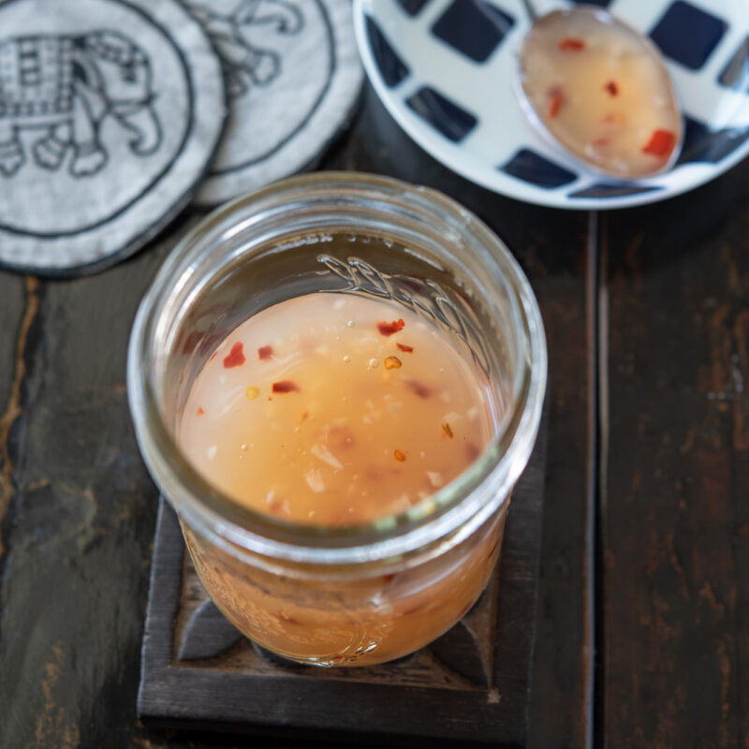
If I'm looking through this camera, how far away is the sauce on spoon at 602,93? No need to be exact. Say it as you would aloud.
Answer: four hundred twenty-four millimetres
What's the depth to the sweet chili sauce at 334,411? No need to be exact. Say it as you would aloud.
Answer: three hundred six millimetres
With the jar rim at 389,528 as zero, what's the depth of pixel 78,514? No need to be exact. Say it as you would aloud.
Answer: one hundred twenty-five millimetres
